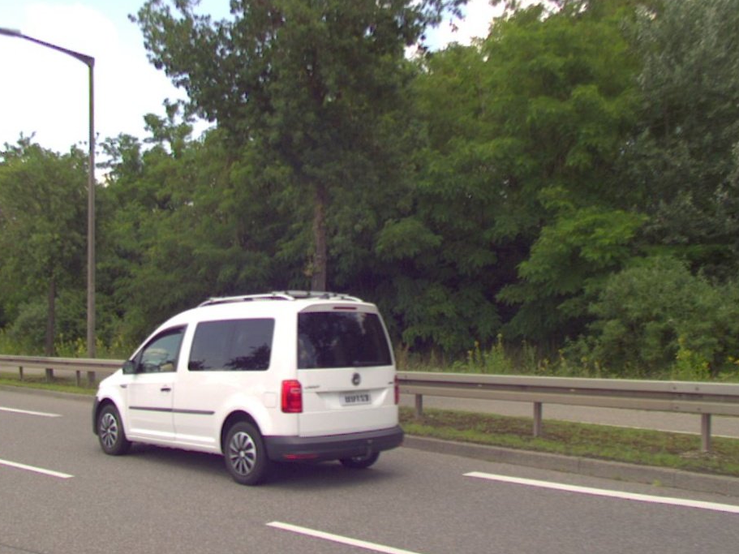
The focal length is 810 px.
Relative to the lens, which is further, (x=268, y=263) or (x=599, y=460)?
(x=268, y=263)

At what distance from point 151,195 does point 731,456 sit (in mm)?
30414

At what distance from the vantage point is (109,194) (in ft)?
77.4

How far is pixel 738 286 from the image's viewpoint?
1857cm

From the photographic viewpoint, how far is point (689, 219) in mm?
18699

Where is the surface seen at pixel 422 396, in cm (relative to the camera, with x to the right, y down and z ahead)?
(43, 98, 692)

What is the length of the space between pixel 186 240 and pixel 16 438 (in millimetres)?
13115

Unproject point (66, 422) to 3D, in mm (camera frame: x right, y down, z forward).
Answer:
(-5563, 2577, 14148)

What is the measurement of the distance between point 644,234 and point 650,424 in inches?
356

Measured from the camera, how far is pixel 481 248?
80.2 feet

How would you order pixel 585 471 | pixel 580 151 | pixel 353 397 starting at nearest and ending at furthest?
pixel 353 397
pixel 585 471
pixel 580 151

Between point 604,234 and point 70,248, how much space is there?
44.0 ft

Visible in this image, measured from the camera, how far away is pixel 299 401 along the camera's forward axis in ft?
23.7

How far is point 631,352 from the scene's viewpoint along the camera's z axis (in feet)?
57.5

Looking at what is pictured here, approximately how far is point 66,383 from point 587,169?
1589 cm

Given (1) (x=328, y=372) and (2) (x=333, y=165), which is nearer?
(1) (x=328, y=372)

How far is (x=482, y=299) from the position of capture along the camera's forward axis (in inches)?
895

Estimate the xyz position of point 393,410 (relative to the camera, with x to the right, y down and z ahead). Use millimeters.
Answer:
(180, 1082, 6779)

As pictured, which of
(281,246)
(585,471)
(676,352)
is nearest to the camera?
(585,471)

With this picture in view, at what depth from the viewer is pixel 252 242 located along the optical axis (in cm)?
2447

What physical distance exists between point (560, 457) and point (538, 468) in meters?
0.26

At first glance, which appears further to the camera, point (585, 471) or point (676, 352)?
point (676, 352)

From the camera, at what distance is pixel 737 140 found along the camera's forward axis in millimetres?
20114
